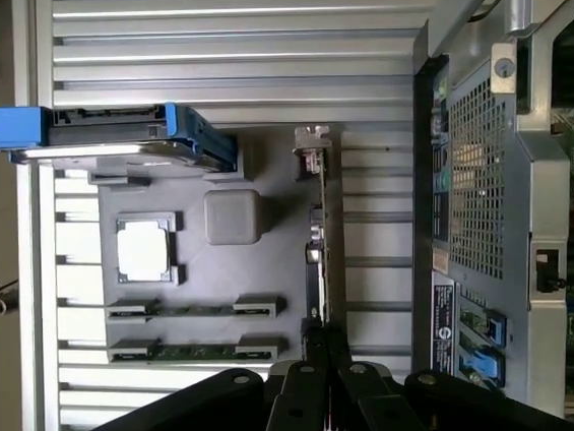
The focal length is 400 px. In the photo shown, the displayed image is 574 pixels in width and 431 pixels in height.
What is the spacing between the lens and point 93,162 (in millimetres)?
230

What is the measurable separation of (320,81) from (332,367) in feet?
0.93

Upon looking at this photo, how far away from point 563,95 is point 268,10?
256 millimetres

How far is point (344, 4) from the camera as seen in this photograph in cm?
34.8

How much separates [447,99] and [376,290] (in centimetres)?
16.5

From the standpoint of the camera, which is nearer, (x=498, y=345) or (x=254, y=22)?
(x=498, y=345)

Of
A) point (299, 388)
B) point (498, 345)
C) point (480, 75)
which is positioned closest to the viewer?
point (299, 388)

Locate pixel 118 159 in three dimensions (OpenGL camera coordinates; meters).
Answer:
(-0.092, 0.031, -0.219)

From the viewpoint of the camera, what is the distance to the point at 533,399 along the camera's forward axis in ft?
0.58

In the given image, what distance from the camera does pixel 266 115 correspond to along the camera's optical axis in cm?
35.4

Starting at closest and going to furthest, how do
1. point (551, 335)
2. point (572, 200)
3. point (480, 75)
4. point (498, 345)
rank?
point (551, 335) → point (498, 345) → point (480, 75) → point (572, 200)

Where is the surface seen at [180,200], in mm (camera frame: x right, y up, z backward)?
(-92, 13, -347)

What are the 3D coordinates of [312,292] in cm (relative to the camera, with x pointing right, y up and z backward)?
(1.7, -5.2, -27.1)

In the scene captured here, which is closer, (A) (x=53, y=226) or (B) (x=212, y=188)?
(B) (x=212, y=188)

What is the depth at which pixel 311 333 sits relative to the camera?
145 millimetres

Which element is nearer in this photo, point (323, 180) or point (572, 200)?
point (323, 180)

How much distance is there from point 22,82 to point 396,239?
1.200 feet

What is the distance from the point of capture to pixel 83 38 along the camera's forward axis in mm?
373

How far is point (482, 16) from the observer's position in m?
0.27

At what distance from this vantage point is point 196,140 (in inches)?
8.44

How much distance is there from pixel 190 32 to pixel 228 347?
28.1 centimetres

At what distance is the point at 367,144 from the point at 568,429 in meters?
0.29

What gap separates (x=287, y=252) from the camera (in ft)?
1.12
